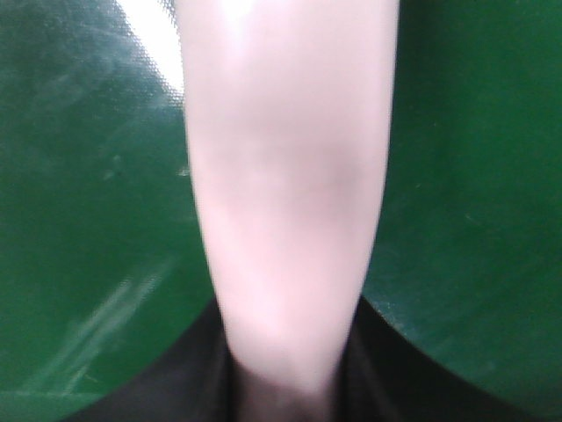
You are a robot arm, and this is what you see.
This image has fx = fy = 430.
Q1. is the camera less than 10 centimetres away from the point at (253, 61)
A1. Yes

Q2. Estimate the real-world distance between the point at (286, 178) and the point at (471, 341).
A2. 14 centimetres

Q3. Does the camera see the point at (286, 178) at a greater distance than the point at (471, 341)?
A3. No

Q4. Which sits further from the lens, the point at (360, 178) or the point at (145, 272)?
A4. The point at (145, 272)

